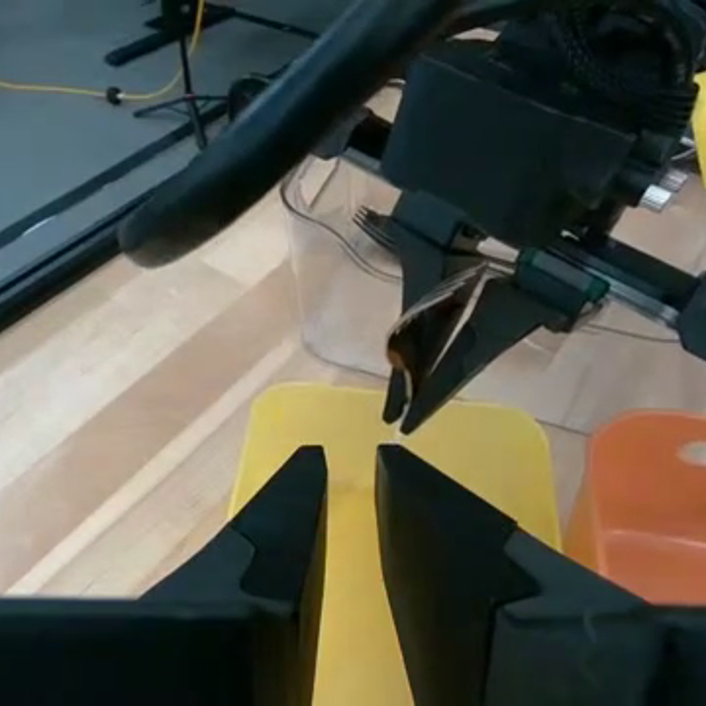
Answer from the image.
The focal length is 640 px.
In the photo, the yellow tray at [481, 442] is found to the right of the gripper.
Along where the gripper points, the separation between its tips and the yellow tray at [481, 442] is 16.7cm.
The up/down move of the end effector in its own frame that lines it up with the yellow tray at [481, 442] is 8.0cm down.
